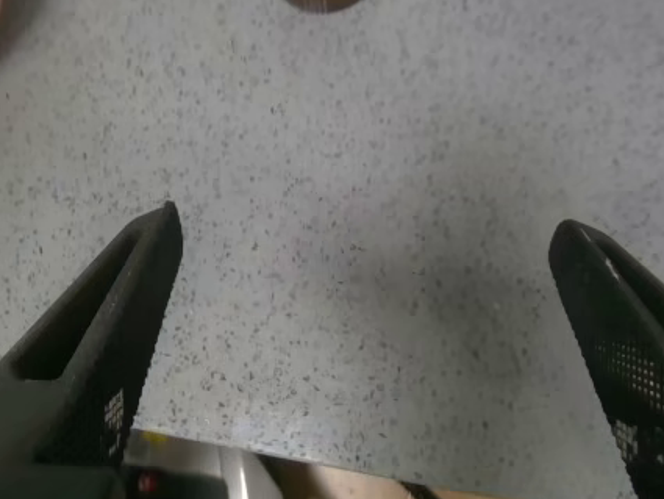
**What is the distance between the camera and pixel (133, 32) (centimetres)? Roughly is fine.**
Approx. 27 centimetres.

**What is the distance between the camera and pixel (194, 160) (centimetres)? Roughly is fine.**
Approx. 26 centimetres.

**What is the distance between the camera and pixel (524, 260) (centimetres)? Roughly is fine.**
Approx. 24 centimetres.

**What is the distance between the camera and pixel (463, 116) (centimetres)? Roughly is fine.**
Approx. 25 centimetres.

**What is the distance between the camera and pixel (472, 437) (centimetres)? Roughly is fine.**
Approx. 24 centimetres.

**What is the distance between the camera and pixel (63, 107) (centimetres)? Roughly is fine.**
Approx. 27 centimetres.

